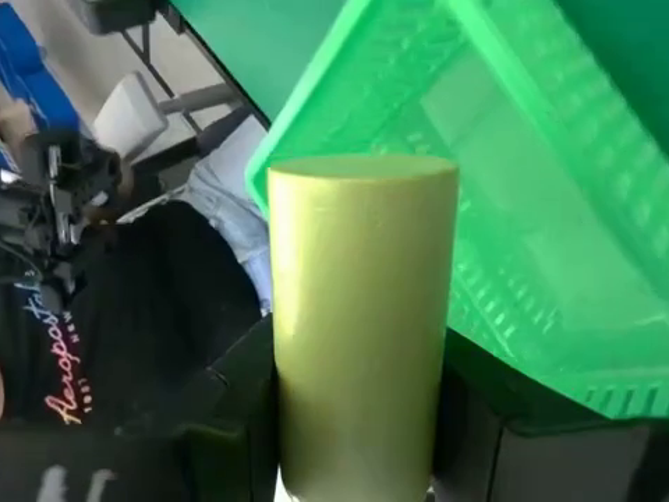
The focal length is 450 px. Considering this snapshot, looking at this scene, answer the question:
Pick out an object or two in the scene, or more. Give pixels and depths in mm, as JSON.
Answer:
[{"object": "black shirt", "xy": [56, 364], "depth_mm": 541}, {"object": "yellow cylinder", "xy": [363, 321], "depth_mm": 69}, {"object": "green tray", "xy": [544, 209], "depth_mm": 162}]

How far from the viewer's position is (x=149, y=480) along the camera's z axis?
3.5cm

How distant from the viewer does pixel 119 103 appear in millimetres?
654

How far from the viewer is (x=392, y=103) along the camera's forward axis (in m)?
0.17

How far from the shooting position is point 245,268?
733 millimetres

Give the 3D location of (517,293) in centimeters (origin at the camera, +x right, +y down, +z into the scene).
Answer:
(7.3, 1.7, 18.7)

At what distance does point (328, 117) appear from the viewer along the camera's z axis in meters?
0.15

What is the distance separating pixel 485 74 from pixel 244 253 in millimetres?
612

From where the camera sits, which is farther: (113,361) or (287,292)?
(113,361)

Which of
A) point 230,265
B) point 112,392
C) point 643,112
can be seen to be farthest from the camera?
point 230,265

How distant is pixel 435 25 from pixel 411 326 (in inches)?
3.76

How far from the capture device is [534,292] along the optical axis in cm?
18.1

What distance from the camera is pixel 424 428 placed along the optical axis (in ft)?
0.26

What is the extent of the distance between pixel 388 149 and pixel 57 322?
0.55 metres

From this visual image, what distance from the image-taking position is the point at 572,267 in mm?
164

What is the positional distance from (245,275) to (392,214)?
687 millimetres

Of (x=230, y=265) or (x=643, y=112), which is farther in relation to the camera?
(x=230, y=265)

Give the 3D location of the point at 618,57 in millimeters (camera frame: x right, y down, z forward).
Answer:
(75, -51, 125)
